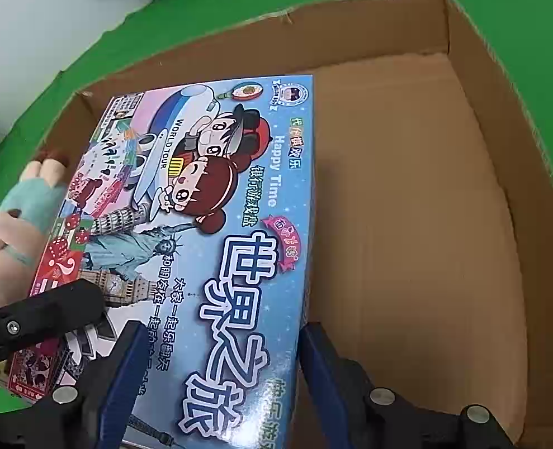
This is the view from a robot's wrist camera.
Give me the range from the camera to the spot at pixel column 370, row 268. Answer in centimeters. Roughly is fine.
21 centimeters
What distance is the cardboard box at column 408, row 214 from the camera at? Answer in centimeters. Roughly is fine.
22 centimeters
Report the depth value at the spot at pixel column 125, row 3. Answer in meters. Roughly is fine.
0.91 meters
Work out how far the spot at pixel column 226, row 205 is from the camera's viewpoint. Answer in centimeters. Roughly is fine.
14 centimeters
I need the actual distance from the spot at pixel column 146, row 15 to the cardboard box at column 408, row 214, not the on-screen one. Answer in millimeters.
985 millimeters
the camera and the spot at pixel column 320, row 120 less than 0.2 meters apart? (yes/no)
no
